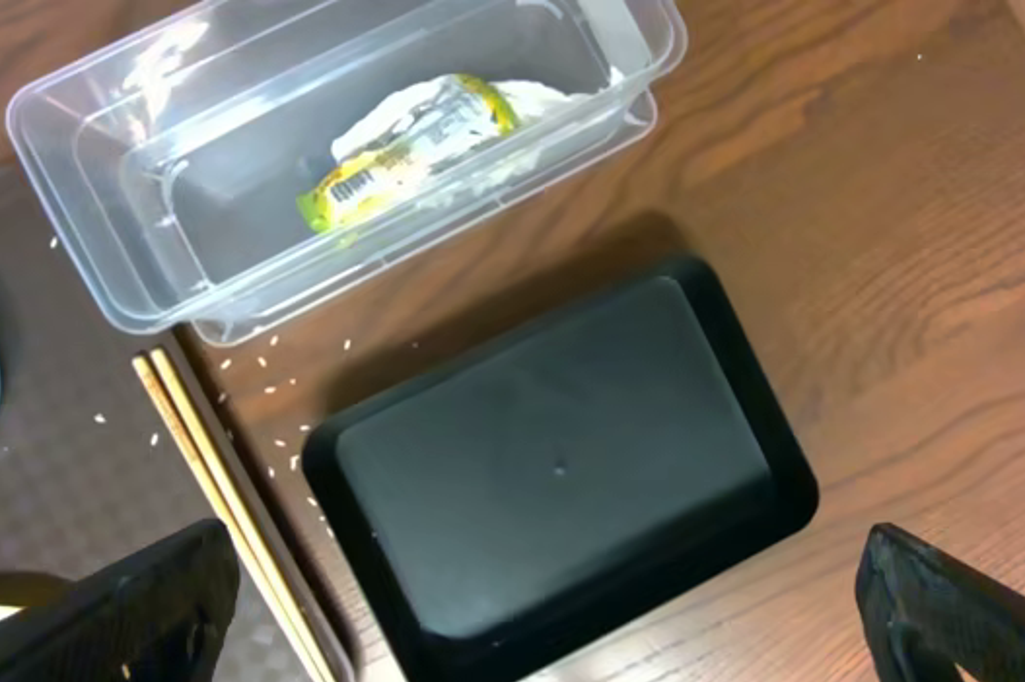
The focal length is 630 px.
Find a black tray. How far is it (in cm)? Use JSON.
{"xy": [572, 473], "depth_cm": 40.5}
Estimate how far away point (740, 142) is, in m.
0.42
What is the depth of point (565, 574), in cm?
40.4
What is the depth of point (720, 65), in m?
0.42
